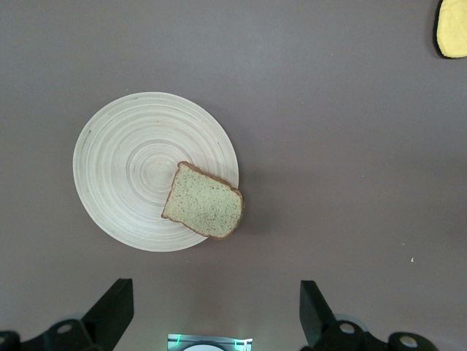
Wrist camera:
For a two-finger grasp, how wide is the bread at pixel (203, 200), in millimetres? 140 mm.
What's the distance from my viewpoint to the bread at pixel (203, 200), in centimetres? 51.5 cm.
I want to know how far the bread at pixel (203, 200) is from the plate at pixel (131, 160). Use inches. 6.2 in.
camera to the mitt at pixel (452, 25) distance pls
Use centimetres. 48.2 cm.
